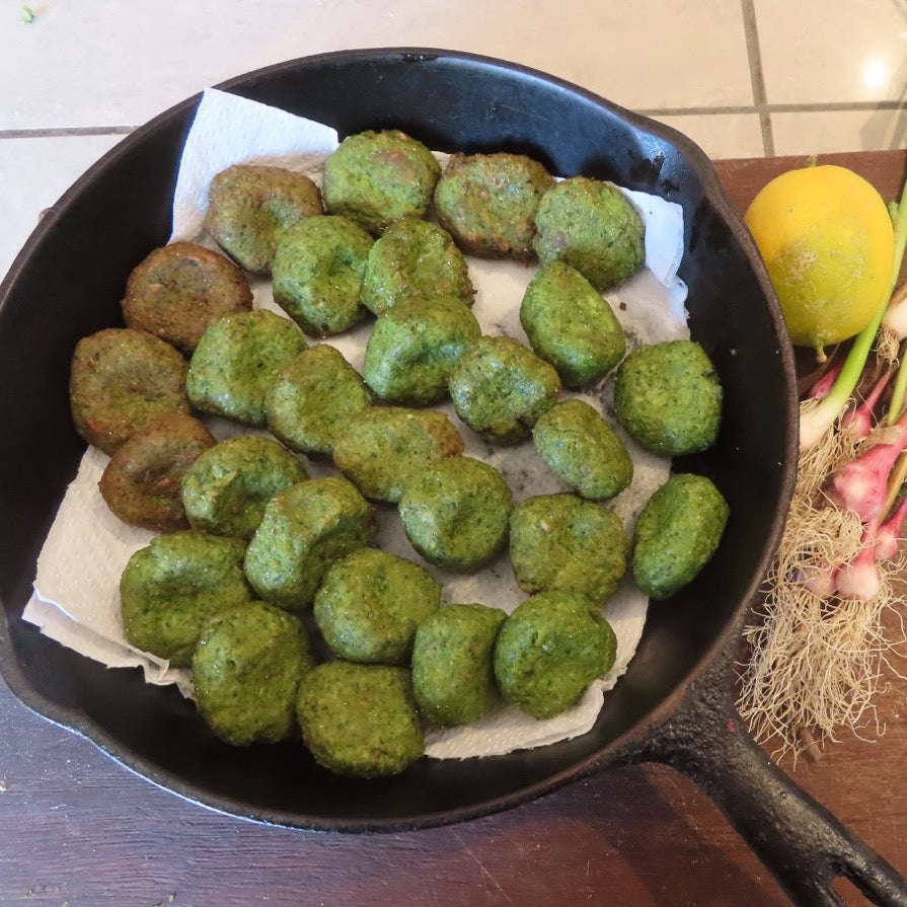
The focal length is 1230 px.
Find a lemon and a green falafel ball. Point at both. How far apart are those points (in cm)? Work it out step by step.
Lemon: at (825, 251), depth ≈ 46.7 cm
Green falafel ball: at (250, 673), depth ≈ 43.4 cm
Offset across the image ≈ 26.2 cm
Depth offset = 46.7 - 43.4 = 3.3 cm
Straight-line distance = √(offset across the image² + depth offset²) = √(26.2² + 3.3²) = 26.4 cm
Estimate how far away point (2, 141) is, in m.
0.597
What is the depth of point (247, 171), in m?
0.503
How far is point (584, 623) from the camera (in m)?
0.429
